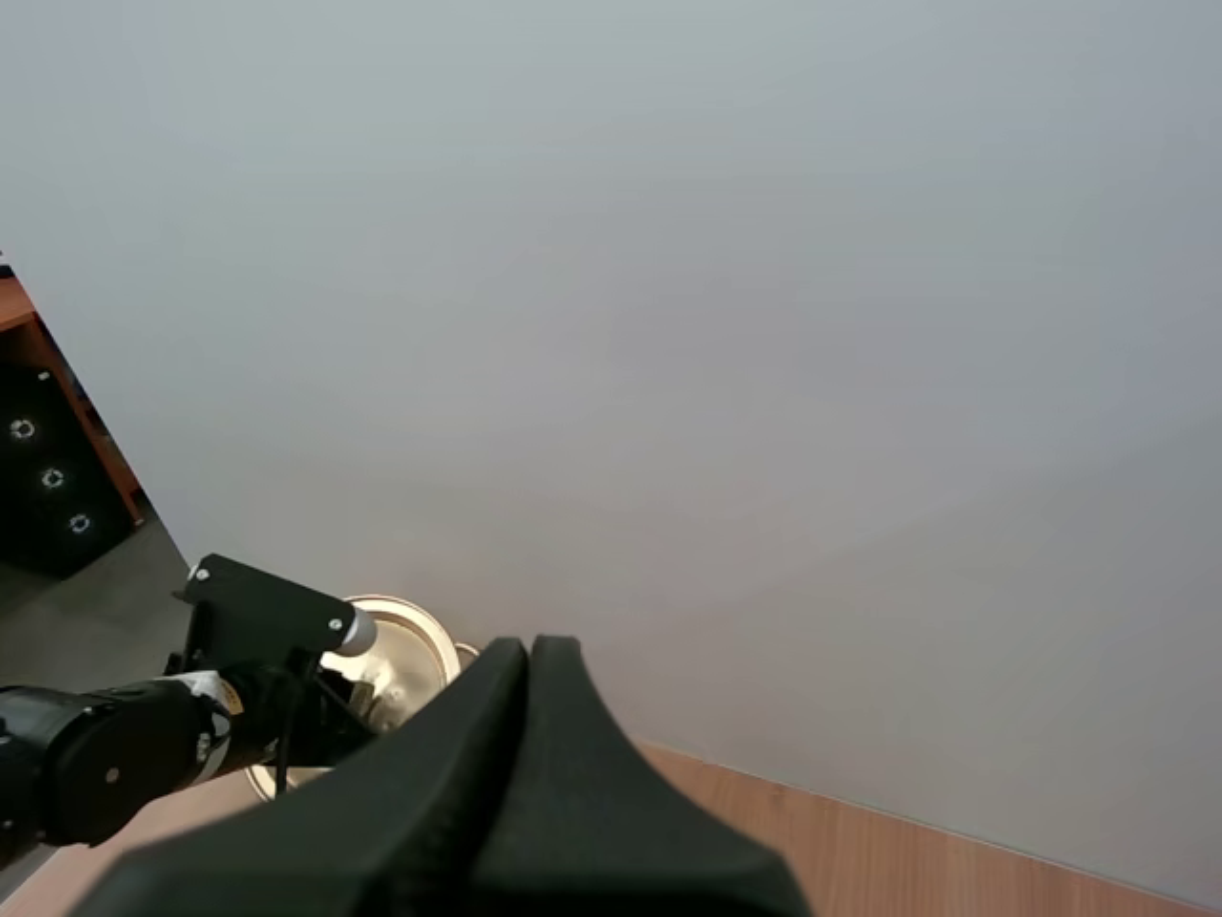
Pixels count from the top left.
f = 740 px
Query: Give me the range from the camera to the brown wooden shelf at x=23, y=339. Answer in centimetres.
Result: ~197.3 cm
